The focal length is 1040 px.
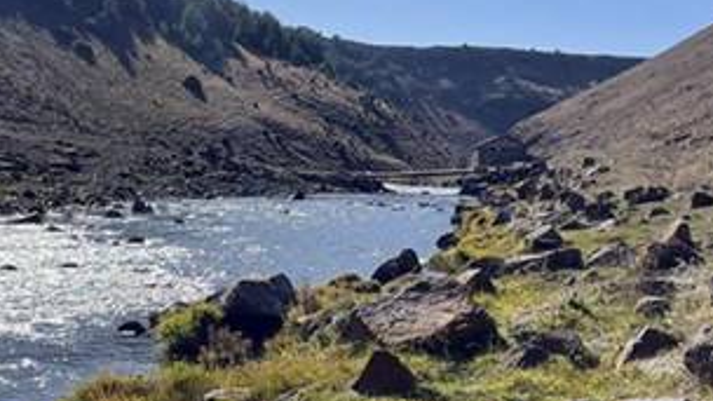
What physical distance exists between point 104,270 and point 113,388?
21.1 m

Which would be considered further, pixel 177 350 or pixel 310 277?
pixel 310 277

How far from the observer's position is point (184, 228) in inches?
2222

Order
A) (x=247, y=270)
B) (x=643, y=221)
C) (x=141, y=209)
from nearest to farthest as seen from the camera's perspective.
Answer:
1. (x=643, y=221)
2. (x=247, y=270)
3. (x=141, y=209)

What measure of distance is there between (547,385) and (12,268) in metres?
28.6

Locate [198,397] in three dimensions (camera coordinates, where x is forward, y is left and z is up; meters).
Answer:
(17.74, 2.75, -3.42)

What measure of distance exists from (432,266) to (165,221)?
29.6 m

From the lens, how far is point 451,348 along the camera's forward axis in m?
17.1

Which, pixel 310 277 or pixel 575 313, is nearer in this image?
pixel 575 313

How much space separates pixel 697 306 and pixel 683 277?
9.83 ft

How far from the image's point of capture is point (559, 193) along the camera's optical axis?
54.1 m

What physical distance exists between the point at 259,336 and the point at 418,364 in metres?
8.64

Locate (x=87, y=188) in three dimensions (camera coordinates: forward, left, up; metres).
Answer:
(74.62, 19.72, 0.85)

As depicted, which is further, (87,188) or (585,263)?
(87,188)

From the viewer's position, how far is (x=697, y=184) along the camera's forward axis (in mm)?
40592

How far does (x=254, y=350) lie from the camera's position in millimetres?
23126

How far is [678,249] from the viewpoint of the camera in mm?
22026

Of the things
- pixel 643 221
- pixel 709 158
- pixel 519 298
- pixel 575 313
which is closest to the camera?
pixel 575 313

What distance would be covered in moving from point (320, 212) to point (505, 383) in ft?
188

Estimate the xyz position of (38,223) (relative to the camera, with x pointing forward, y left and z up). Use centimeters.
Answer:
(5404, 1698, -126)

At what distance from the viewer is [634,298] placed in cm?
1934

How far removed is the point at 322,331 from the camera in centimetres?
2102

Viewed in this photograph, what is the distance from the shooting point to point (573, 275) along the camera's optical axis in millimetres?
23516
